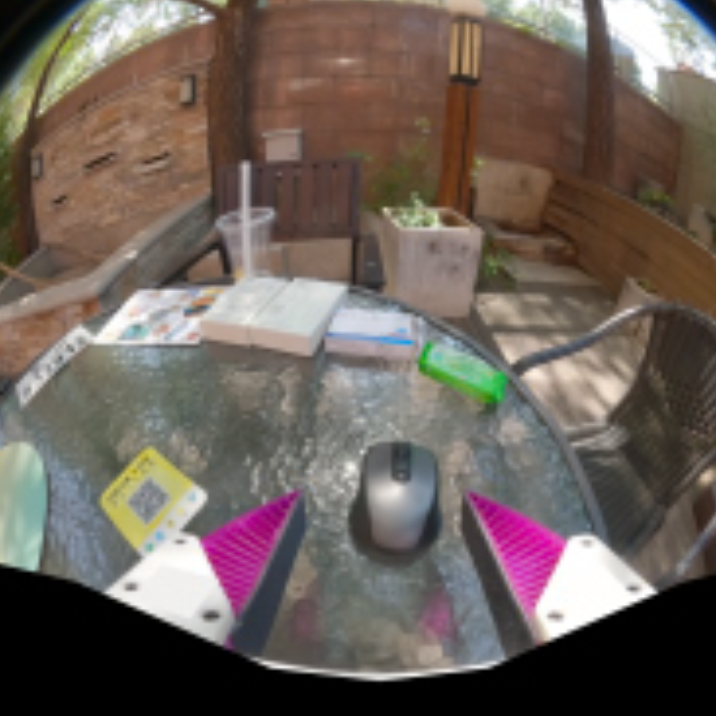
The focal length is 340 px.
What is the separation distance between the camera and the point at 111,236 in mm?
2697

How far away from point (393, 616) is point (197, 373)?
30.8 cm

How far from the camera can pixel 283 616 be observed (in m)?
0.169

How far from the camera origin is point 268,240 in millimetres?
473

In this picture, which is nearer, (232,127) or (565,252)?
(232,127)

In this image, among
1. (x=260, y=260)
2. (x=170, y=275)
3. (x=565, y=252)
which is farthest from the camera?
(x=565, y=252)

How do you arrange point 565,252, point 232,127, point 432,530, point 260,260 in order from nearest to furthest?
1. point 432,530
2. point 260,260
3. point 232,127
4. point 565,252

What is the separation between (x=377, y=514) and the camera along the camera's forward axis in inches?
7.93

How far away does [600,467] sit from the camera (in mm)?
643

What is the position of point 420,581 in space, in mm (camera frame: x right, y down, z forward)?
(40, 148, 190)

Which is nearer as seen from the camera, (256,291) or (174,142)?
(256,291)

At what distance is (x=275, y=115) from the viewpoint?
2.480 m

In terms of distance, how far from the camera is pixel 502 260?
2.519m

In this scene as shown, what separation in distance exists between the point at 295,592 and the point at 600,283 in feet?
10.195

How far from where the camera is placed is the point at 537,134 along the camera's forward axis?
2.598 metres

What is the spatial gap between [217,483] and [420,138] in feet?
11.124

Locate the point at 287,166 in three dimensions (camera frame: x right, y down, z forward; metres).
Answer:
(-0.235, -0.618, 0.965)

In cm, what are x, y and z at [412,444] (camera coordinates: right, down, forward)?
(4.2, 6.6, 25.7)

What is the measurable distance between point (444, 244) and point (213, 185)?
2275 mm

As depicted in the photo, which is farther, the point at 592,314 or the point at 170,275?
the point at 592,314

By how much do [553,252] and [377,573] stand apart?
10.493 ft

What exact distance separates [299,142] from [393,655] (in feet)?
10.649

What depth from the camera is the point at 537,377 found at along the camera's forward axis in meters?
1.472
